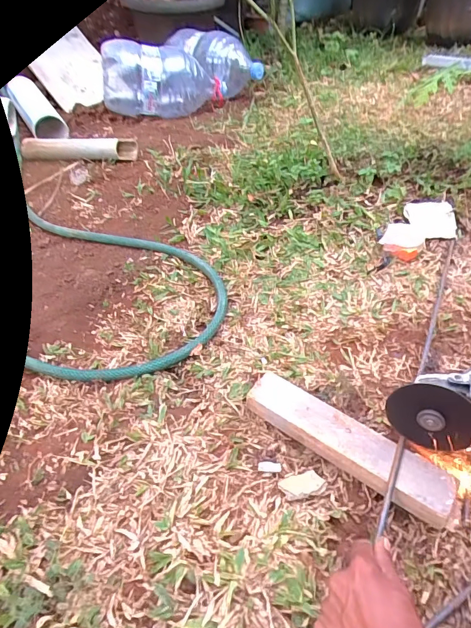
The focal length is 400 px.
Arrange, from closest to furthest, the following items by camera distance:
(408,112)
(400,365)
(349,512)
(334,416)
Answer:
(349,512) → (334,416) → (400,365) → (408,112)

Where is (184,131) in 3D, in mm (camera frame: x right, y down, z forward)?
(-188, -676, 1477)

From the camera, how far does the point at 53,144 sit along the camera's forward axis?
1304 millimetres

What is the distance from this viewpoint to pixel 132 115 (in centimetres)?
165.5

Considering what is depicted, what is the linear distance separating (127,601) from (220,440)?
0.214 m

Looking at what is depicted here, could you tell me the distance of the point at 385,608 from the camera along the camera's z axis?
0.332m

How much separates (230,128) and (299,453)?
1.294 m

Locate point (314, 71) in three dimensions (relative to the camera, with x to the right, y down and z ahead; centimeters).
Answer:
(38.0, -117.0, 192.2)

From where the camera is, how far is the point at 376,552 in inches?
15.68

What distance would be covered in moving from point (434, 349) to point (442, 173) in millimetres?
586

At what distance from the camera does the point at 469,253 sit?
794 millimetres

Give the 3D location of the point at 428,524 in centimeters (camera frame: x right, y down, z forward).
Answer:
(22.6, 24.7, 46.8)

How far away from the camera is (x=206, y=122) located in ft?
5.064

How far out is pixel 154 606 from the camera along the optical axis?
1.401 feet

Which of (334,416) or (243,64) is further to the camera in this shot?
(243,64)

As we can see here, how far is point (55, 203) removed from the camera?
3.812 ft

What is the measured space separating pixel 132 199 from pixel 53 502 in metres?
0.807

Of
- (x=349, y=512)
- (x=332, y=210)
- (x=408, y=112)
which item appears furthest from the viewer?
(x=408, y=112)

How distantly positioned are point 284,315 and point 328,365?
0.454 feet

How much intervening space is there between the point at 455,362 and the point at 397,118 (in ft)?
3.740

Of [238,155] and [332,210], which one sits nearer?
[332,210]

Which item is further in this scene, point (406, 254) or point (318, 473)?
point (406, 254)

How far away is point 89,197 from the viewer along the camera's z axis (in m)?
1.156
